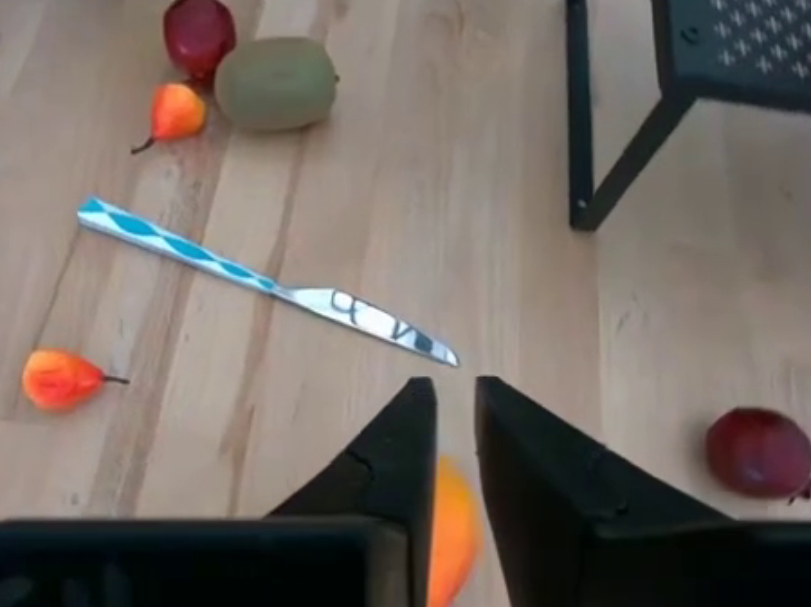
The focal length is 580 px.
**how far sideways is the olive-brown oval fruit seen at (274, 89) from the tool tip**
8.2 cm to the left

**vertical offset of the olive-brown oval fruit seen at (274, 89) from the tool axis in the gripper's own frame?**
5.2 cm up

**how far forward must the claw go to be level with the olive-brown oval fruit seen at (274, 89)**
26.1 cm

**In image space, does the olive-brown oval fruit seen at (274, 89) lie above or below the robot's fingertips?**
above

